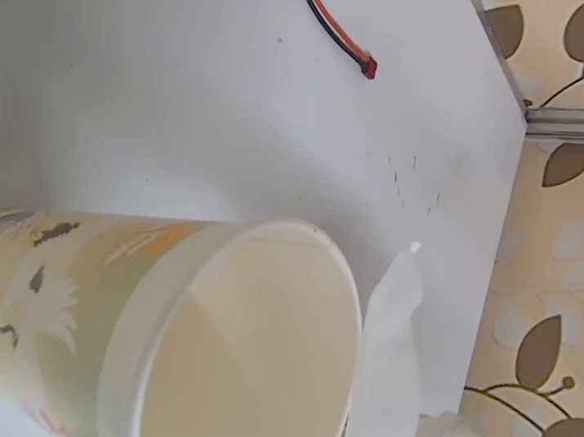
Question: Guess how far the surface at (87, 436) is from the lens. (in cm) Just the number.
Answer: 13.3

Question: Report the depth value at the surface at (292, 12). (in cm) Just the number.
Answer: 39.2

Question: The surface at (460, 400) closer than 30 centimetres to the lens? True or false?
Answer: False.

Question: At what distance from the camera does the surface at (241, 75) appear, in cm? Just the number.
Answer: 36.1

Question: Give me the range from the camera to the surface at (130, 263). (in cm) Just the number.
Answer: 14.3

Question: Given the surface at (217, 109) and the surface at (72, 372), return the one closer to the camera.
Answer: surface at (72, 372)

